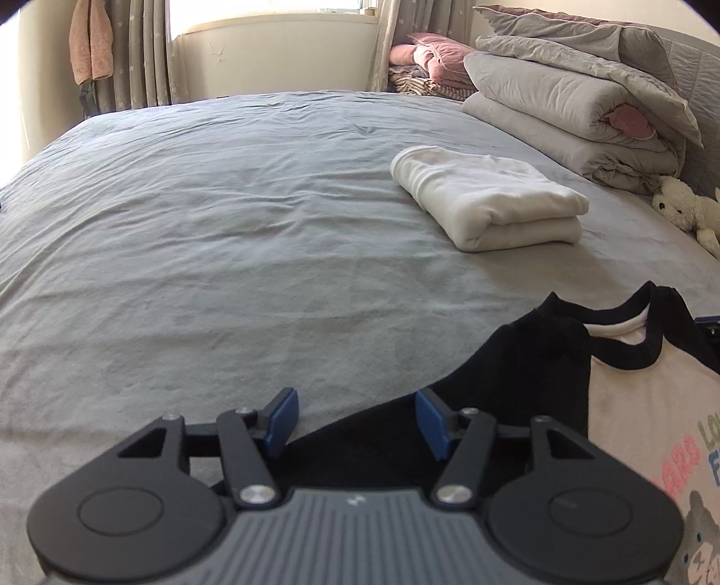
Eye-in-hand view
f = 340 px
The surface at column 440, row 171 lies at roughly 320 millimetres from the camera.
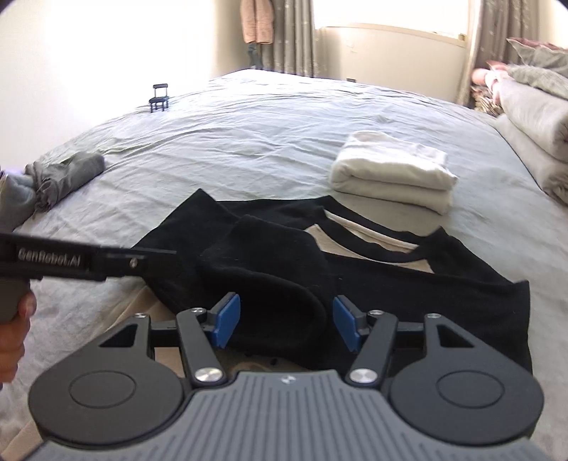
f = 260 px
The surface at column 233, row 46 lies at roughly 2012 millimetres from the camera.
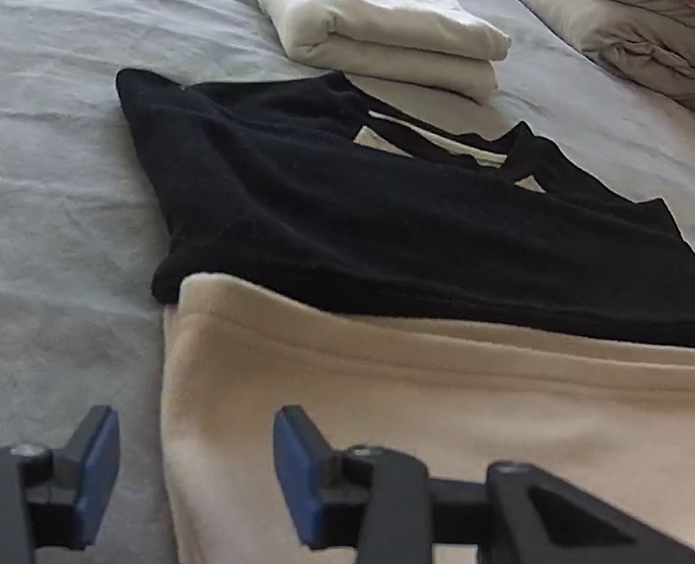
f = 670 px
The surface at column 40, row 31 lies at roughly 334 millimetres from the camera.
